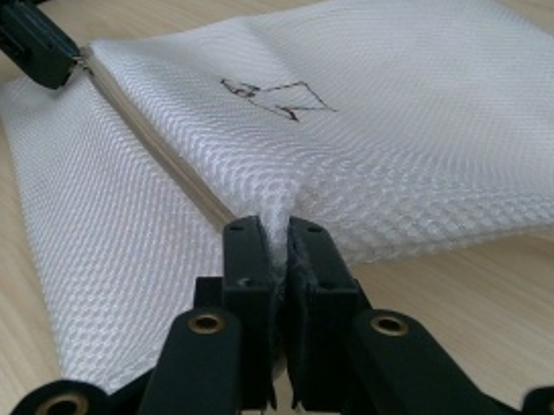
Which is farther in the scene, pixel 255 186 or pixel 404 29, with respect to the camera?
pixel 404 29

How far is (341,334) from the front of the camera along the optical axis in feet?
0.25

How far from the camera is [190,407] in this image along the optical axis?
2.05 inches

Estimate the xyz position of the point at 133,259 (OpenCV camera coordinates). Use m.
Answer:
(-0.057, 0.021, 0.171)

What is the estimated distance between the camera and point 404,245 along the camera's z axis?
6.03 inches

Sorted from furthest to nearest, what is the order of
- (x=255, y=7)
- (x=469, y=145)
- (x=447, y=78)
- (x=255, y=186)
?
(x=255, y=7)
(x=447, y=78)
(x=469, y=145)
(x=255, y=186)

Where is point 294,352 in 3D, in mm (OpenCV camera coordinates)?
(3, 27, 81)

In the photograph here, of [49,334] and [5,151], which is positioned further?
[5,151]

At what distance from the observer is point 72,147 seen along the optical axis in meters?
0.23

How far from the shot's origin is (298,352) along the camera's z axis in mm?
79

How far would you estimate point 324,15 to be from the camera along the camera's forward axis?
345mm

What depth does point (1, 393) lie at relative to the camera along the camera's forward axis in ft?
0.53

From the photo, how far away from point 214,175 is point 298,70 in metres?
0.17

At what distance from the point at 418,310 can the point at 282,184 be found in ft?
0.32

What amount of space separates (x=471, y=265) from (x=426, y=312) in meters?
0.03

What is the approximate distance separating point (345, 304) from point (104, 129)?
0.18 meters

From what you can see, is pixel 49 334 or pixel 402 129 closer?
pixel 49 334

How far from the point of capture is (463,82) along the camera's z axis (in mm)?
290

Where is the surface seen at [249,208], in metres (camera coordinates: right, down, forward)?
(-0.008, 0.000, 0.128)

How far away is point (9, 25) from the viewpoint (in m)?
0.21

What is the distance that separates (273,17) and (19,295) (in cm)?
27.2

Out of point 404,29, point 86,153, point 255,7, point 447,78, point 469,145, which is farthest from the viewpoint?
point 255,7

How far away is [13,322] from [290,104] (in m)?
0.19
